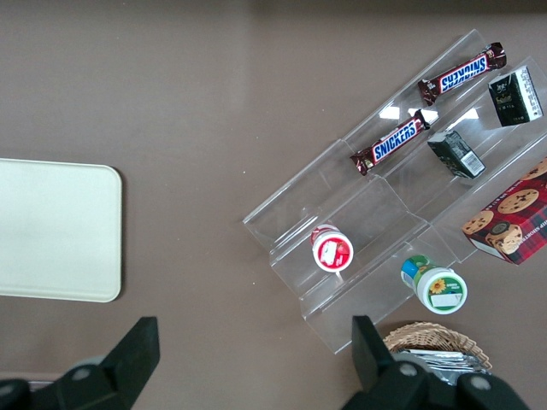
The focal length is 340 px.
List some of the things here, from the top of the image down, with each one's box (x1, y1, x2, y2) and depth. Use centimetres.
- clear plastic tray: [244, 31, 547, 352]; 59.7 cm
- chocolate candy bar: [350, 110, 430, 175]; 53.0 cm
- chocolate candy bar: [427, 131, 485, 179]; 48.2 cm
- white red round container: [310, 224, 354, 272]; 40.7 cm
- white green round container: [401, 255, 468, 314]; 37.8 cm
- wicker basket: [384, 322, 492, 369]; 59.3 cm

